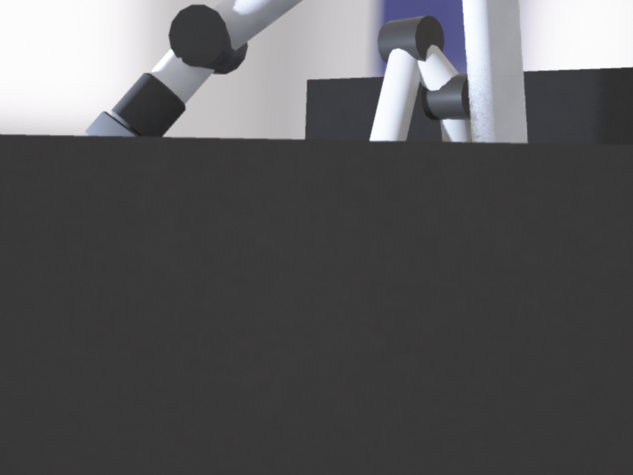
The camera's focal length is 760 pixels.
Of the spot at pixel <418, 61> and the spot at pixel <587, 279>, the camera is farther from the spot at pixel <418, 61>.
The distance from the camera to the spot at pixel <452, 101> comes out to 1.189 m.
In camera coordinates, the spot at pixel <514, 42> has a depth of 0.674 m.
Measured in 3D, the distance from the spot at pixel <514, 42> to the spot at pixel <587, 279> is 0.490 m.
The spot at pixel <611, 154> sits 0.224 m from the camera.
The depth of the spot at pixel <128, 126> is 0.787 m.
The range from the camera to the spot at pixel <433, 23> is 1.209 m.
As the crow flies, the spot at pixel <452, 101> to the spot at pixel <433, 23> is 0.131 m.
